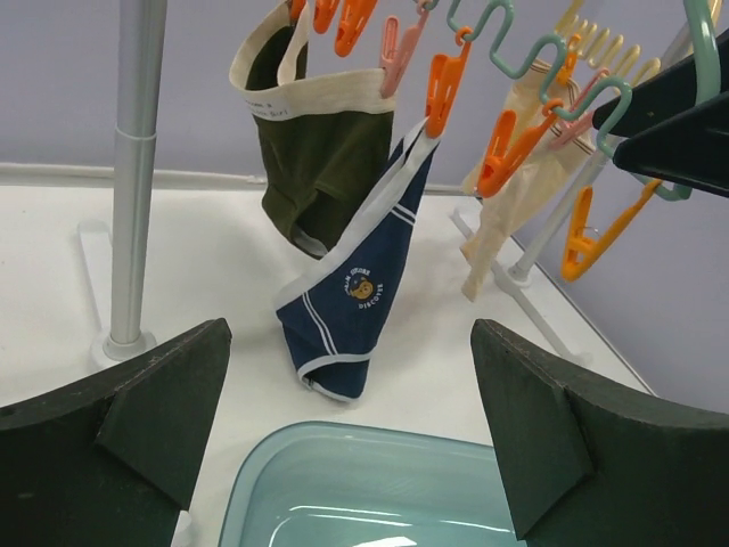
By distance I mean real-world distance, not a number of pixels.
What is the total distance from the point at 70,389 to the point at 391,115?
335 mm

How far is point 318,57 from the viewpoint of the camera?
0.63 m

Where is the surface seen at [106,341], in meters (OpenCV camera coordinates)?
(-0.239, 0.056, 0.404)

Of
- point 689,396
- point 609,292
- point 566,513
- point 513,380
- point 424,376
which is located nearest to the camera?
point 566,513

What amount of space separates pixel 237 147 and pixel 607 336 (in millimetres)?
738

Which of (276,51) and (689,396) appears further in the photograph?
(689,396)

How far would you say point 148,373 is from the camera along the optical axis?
97 millimetres

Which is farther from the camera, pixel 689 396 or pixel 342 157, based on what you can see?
pixel 689 396

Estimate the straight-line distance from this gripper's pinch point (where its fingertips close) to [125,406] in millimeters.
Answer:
76

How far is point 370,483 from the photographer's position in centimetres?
41.5

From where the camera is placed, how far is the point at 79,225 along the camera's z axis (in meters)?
0.51

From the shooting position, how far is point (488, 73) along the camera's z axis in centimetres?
80.0

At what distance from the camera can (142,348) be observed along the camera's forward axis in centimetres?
41.8

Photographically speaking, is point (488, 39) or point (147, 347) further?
point (488, 39)

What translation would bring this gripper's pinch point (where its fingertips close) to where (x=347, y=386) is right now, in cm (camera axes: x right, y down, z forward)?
(-1.5, 9.5, 31.4)

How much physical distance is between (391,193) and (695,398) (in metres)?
0.68

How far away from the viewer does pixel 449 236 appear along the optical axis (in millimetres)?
820

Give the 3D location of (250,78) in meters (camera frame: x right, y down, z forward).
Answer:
(-0.110, -0.188, 0.414)

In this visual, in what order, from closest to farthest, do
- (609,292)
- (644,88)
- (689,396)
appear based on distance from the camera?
(644,88)
(689,396)
(609,292)

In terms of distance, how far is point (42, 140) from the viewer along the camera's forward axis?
55.8 centimetres

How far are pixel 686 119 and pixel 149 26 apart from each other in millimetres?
262

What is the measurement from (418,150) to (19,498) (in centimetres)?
32.3

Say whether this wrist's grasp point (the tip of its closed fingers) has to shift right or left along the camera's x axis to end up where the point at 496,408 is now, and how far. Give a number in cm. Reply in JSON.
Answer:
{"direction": "right", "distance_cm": 4.3}

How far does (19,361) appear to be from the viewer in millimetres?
395

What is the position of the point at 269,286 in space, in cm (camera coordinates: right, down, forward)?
(-12.6, 0.9, 57.1)

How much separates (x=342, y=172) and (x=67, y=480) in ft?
1.16

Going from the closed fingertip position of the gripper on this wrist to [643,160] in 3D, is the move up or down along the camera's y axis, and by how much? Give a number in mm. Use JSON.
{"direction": "up", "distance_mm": 70}
